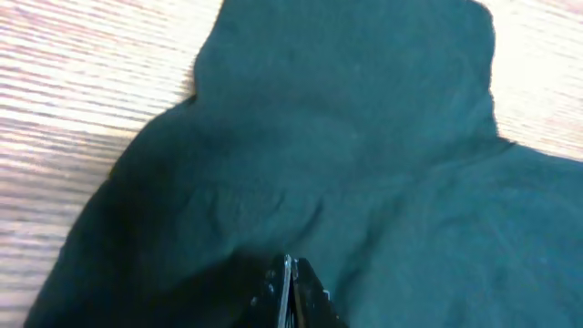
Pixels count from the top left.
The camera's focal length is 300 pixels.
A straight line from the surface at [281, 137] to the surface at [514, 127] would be 6 inches long.
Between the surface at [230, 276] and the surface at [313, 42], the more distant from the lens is the surface at [313, 42].
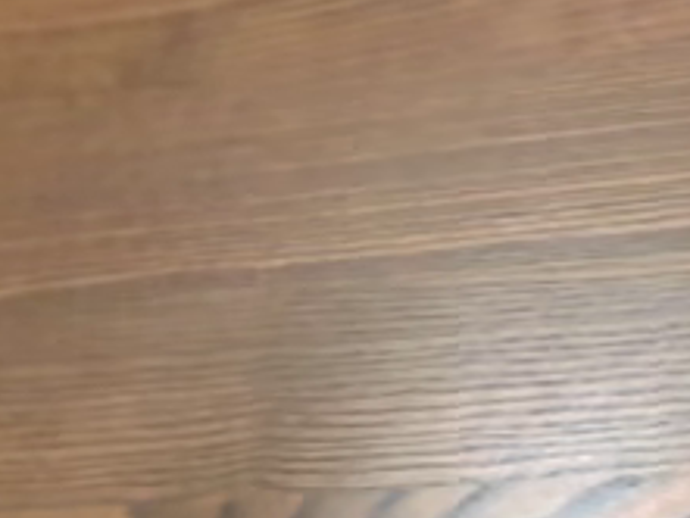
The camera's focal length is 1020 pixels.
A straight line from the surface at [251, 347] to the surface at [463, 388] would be 3 inches long.
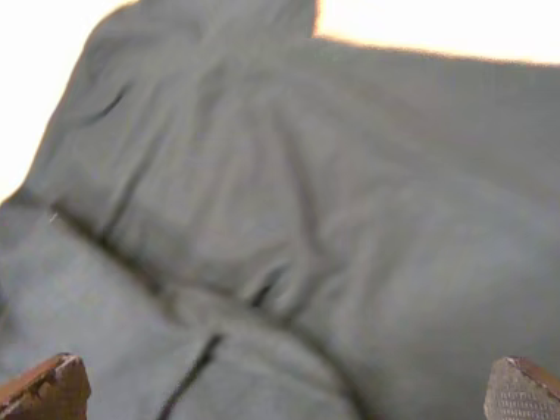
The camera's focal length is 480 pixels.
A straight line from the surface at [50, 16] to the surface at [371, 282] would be 15 inches long.
